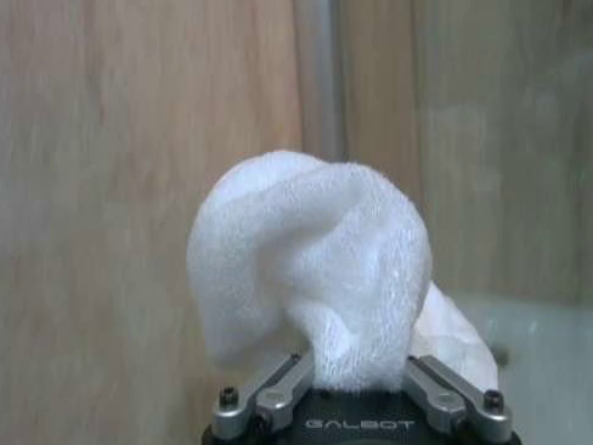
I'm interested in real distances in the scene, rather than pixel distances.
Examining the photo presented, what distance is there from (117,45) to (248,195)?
142 millimetres

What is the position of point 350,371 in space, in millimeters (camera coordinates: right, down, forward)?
(21, 42, 150)

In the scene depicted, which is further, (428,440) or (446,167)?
(446,167)

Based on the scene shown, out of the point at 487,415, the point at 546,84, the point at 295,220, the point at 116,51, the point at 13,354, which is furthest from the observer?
the point at 546,84

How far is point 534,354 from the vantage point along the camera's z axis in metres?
0.406

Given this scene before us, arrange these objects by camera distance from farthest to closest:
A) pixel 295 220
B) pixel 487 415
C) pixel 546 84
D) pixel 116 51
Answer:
pixel 546 84, pixel 116 51, pixel 295 220, pixel 487 415

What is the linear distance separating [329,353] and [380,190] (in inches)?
2.16

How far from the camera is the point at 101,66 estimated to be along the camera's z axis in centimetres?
24.8

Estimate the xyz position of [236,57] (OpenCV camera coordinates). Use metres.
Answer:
(-0.053, -0.110, 0.354)

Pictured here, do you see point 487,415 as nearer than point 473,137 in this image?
Yes

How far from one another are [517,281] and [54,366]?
40.6cm

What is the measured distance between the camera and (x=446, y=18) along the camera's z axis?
1.276ft

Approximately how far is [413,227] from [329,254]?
36 millimetres

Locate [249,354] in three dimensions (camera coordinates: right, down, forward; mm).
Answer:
(-22, 46, 188)

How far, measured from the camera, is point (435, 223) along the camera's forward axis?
0.430 m

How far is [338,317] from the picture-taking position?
0.162m

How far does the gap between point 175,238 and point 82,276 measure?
0.071m

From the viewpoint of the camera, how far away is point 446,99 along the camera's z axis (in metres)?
0.402

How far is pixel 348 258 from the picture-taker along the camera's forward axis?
16.2 cm

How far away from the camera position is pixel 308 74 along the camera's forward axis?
1.448ft

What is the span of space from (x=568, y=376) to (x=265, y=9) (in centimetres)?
42.1

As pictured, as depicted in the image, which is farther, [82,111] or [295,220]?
[82,111]

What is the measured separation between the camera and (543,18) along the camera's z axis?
0.350 metres
